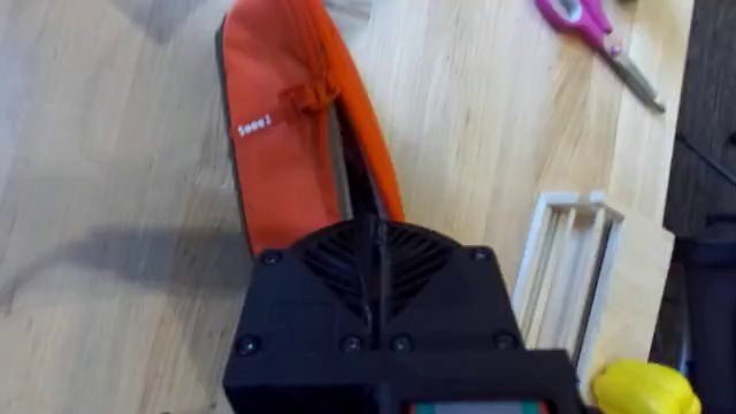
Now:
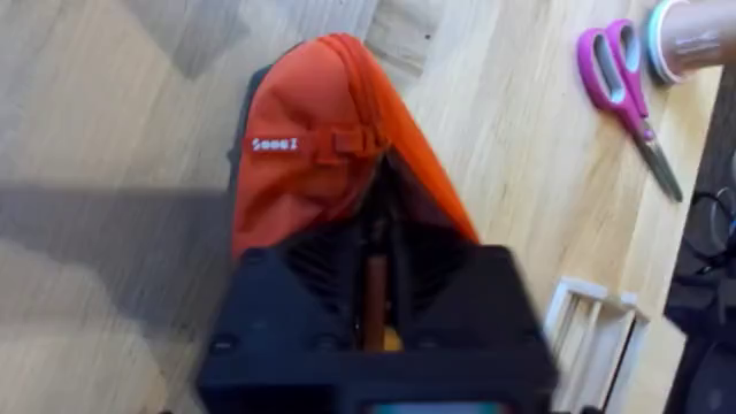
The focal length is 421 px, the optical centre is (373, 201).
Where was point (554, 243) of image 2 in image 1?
[529, 162]
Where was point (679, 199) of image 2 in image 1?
[662, 110]
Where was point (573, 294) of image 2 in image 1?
[552, 208]
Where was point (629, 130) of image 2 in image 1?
[595, 47]
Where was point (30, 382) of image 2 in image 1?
[70, 299]
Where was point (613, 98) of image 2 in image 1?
[572, 17]
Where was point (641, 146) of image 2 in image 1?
[610, 61]
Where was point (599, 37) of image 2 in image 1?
out of view
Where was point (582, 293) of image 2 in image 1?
[559, 204]
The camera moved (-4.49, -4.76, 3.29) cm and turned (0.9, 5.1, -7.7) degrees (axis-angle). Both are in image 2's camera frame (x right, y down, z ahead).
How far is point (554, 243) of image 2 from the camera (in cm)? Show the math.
In image 1: (529, 162)
Lens distortion: small
With the camera's turn undone = (529, 162) rotated by (-0.9, -5.1, 7.7) degrees = (491, 188)
Parallax in x = 491 - 554 = -63 px
Pixels from centre = 491 - 373 = 118 px
Depth = (focal length * move right - pixels from centre * move ahead) / parallax = (421 * (-4.49) - 118 * 3.29) / (-63) = (-1890.29 - 388.22) / (-63) = -2278.51 / (-63) = 36.2 cm
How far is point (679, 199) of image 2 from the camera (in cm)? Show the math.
In image 1: (662, 110)
Lens distortion: small
With the camera's turn undone = (662, 110) rotated by (-0.9, -5.1, 7.7) degrees = (618, 156)
Parallax in x = 618 - 679 = -61 px
Pixels from centre = 618 - 373 = 245 px
Depth = (focal length * move right - pixels from centre * move ahead) / parallax = (421 * (-4.49) - 245 * 3.29) / (-61) = (-1890.29 - 806.05) / (-61) = -2696.34 / (-61) = 44.2 cm
